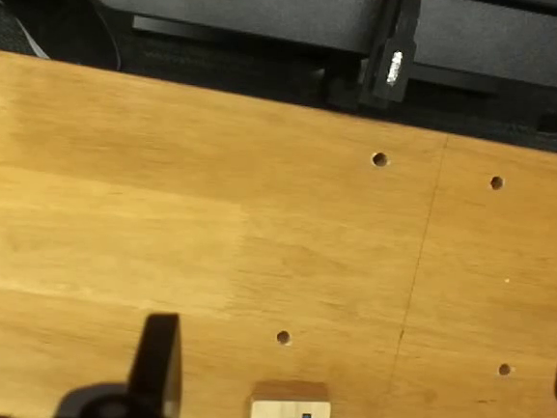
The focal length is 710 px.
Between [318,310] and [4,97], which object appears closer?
[4,97]

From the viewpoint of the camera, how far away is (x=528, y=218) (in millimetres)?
490

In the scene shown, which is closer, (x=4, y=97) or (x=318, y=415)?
(x=4, y=97)

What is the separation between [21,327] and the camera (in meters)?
0.448

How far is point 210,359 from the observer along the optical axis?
469 mm

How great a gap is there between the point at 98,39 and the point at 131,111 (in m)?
0.698

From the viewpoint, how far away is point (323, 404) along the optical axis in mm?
479

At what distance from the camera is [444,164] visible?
481mm

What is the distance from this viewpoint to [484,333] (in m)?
0.495

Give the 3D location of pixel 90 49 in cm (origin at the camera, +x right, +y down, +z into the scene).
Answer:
(-28.9, -24.3, 109.3)

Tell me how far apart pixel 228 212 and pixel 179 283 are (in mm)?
57

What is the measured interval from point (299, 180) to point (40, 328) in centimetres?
19.5

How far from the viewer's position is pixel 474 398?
499 mm

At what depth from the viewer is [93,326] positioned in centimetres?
45.5

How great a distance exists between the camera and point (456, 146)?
1.578 ft

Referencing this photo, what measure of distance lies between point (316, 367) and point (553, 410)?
185 mm

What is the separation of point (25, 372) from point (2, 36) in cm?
84.5

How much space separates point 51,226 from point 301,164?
16.6 centimetres

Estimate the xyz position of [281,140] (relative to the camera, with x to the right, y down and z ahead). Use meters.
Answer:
(0.001, -0.044, 0.464)

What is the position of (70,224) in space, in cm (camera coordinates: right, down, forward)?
(-13.3, 1.0, 44.8)

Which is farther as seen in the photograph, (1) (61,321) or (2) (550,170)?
(2) (550,170)
